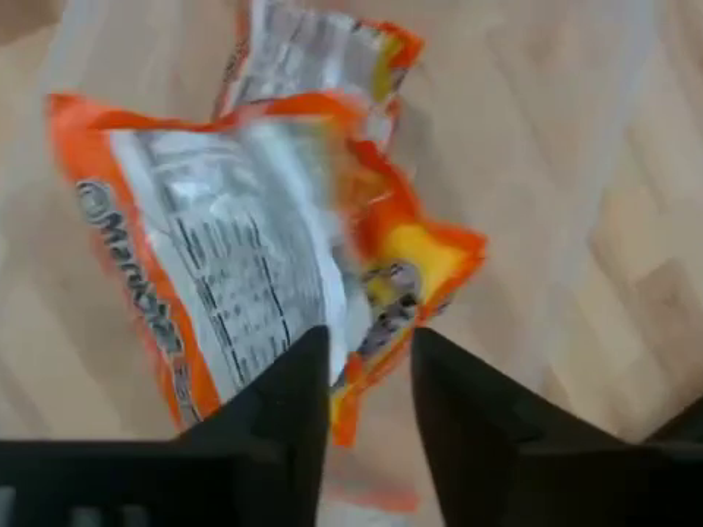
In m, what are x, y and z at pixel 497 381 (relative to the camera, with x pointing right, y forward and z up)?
(0.024, 0.080, -0.019)

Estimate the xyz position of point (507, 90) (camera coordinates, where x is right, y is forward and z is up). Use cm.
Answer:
(10.9, 34.4, 12.2)

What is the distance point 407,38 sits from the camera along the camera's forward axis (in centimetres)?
23.6

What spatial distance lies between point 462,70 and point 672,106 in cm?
16.9

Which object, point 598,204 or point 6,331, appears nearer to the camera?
point 6,331

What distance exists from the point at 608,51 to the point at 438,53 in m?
0.133

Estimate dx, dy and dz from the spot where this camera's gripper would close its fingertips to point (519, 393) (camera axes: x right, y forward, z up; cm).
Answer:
(2.2, -3.4, -0.1)

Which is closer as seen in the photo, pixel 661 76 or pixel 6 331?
pixel 6 331

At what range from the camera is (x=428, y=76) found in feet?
1.053

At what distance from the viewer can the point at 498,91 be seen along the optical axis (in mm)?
342

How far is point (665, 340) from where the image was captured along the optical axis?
14.45 inches

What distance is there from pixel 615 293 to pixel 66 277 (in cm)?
36.4

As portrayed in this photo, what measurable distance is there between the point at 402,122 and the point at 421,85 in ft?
0.088

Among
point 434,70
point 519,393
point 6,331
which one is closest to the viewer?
point 519,393

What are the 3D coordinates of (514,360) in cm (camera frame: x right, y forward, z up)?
(11.0, 33.3, -6.6)

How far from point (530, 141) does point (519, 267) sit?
90 millimetres

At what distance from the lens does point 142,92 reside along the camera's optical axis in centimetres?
28.0

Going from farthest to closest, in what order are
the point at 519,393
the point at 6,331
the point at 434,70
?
the point at 434,70 → the point at 6,331 → the point at 519,393

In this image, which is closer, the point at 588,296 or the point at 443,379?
the point at 443,379

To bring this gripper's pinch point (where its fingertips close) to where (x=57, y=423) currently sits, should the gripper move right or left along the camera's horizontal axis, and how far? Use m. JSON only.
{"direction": "left", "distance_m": 0.166}

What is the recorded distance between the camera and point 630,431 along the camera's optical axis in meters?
0.359

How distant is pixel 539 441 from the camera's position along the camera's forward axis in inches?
2.42

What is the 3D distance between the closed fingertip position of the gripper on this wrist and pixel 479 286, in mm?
234

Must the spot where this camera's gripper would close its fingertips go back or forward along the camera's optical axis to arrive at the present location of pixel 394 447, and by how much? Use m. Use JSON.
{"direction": "forward", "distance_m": 0.192}

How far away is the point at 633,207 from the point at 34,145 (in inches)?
15.80

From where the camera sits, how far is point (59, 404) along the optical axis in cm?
25.4

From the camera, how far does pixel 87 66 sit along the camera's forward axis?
274 mm
